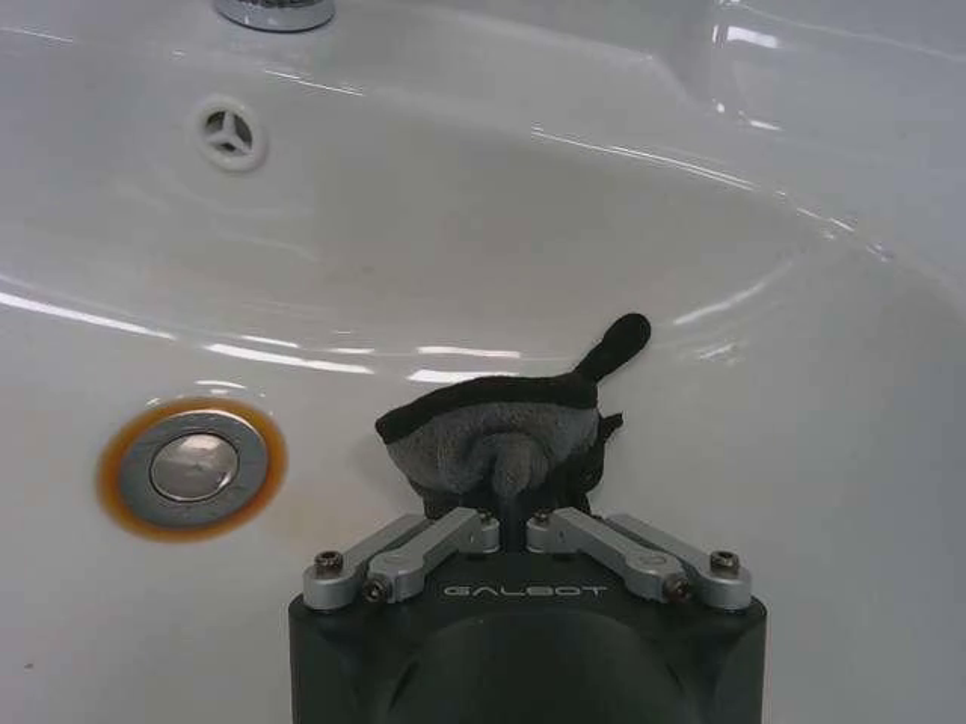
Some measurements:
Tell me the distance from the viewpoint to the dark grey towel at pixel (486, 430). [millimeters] 198 mm
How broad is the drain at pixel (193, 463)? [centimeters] 6.0 cm
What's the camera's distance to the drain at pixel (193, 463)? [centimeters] 25.2 cm
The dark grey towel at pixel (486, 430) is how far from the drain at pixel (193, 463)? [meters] 0.137 m
